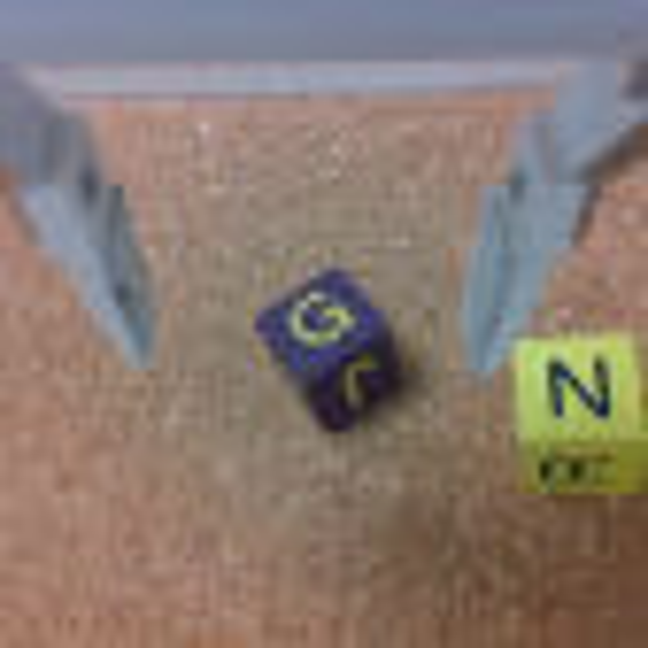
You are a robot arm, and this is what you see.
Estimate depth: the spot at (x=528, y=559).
24.8cm

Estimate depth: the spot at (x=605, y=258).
30.1cm

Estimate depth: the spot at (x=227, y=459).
28.6cm

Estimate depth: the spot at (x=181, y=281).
33.8cm

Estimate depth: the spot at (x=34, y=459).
30.2cm

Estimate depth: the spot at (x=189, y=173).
37.5cm

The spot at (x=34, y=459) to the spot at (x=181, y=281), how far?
9.0cm

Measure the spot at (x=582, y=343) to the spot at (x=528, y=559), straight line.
6.8cm

